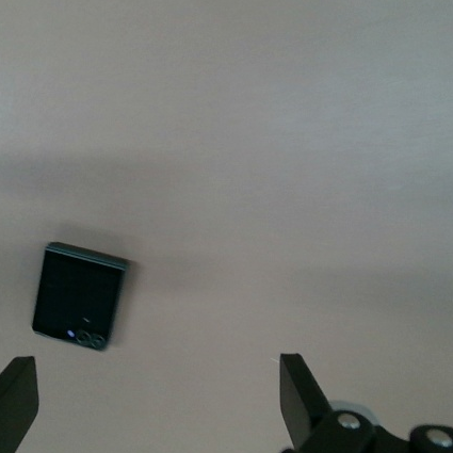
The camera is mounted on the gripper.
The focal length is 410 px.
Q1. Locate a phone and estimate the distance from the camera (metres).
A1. [79, 296], 0.355 m

